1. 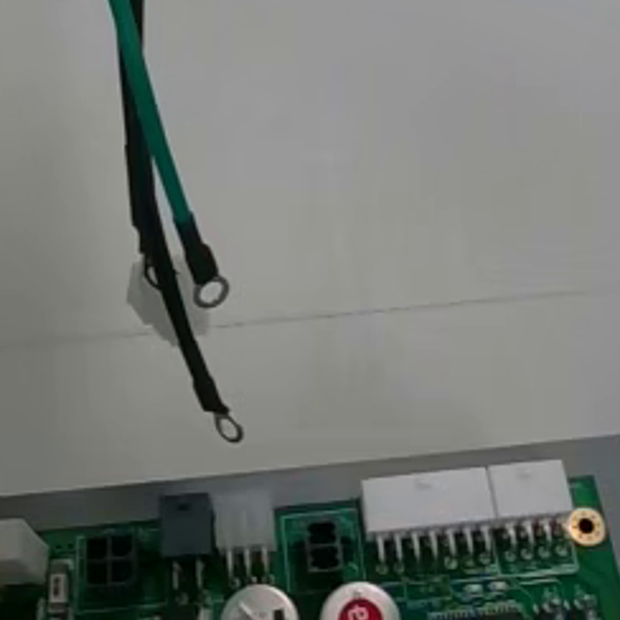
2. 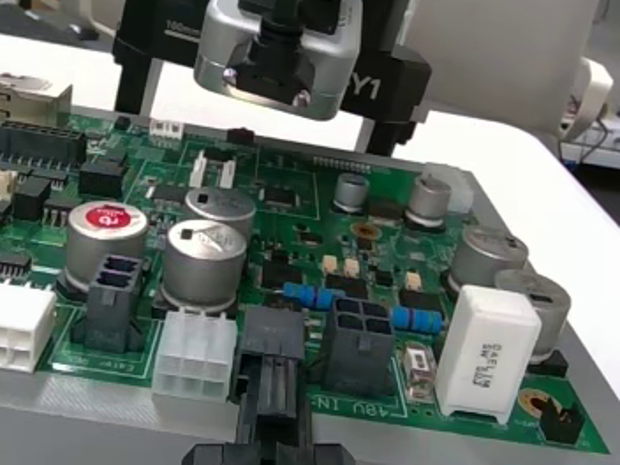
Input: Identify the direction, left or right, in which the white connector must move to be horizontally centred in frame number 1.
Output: Left
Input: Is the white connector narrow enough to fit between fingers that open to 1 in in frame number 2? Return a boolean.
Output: True
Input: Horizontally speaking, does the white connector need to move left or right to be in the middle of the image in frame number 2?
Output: Right
